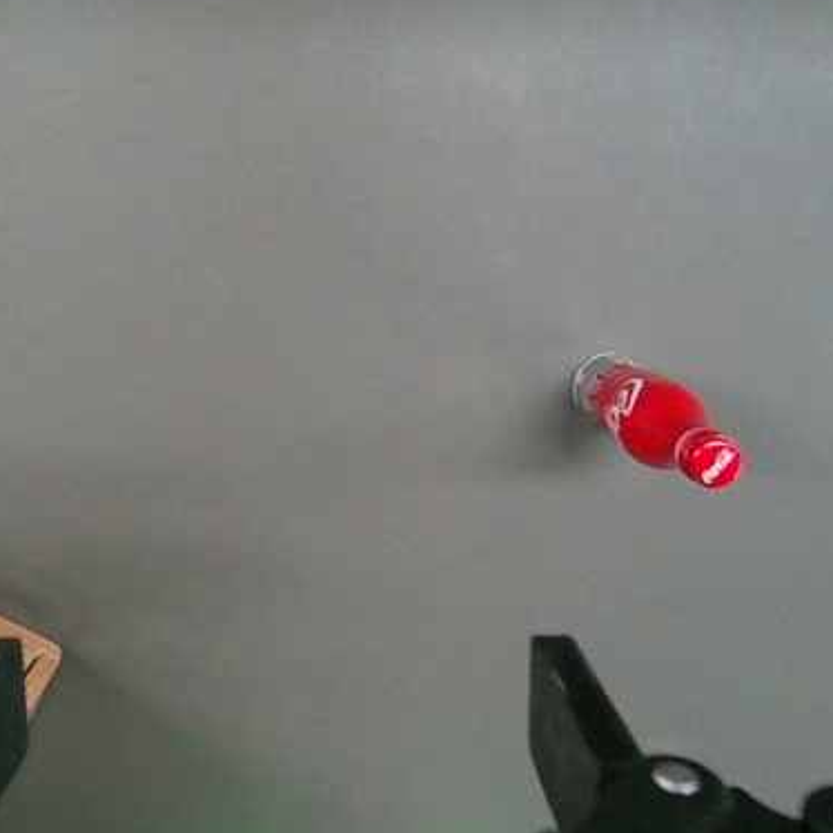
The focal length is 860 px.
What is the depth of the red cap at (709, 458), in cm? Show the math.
Real span: about 2.8 cm
Edge pixels: (697, 483), (721, 435)
Span in the image = sqrt((721 - 697)^2 + (483 - 435)^2) = 54 px
Depth = focal length * real span / span in the image = 860 * 2.8 / 54 = 44.6 cm
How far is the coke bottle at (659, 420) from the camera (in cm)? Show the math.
Real span: about 5.0 cm
Edge pixels: (630, 454), (687, 389)
Span in the image = sqrt((687 - 630)^2 + (454 - 389)^2) = 86 px
Depth = focal length * real span / span in the image = 860 * 5.0 / 86 = 50.0 cm
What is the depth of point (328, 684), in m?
0.651
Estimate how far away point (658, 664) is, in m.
0.648
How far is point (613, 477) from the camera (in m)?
0.627
